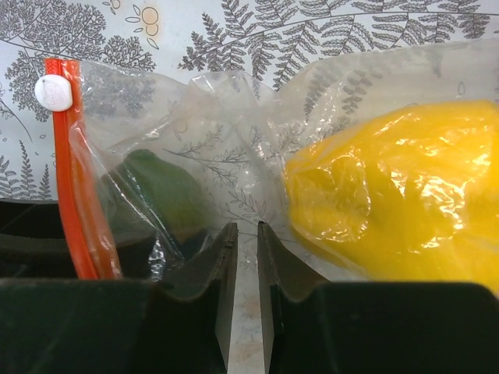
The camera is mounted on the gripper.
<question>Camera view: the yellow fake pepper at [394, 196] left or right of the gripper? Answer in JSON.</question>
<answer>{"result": "right"}</answer>
